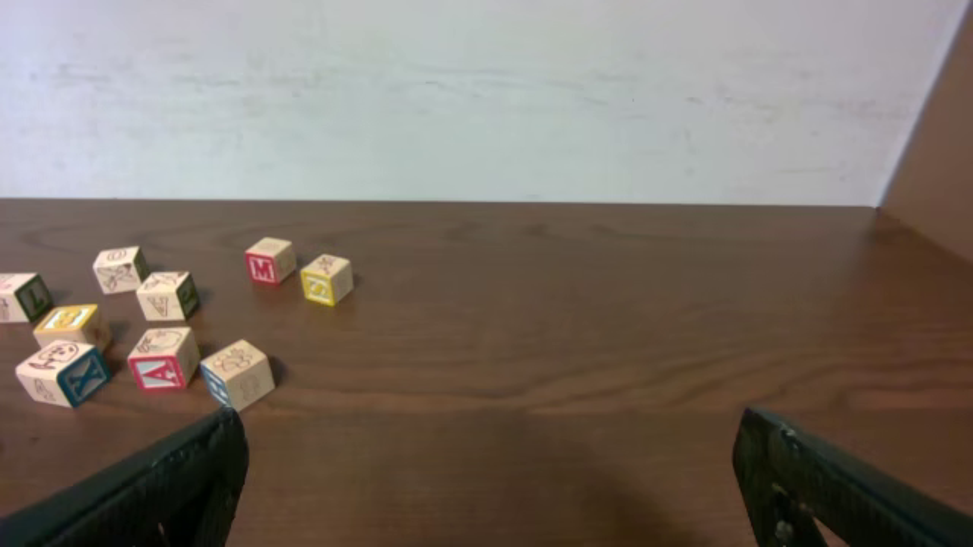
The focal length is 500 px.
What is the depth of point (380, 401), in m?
0.324
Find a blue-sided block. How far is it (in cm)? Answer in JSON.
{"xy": [82, 379], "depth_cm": 31.3}
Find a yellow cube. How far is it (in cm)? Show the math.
Location: (326, 274)
Edge pixels: (301, 280), (351, 280)
Span in the image = 351 − 301 = 50 px
Actual span ≈ 4.1 cm
Distance = focal length × actual span ÷ span in the image = 500 × 4.1 ÷ 50 = 41.0 cm
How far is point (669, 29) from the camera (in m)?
0.526
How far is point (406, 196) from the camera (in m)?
0.597
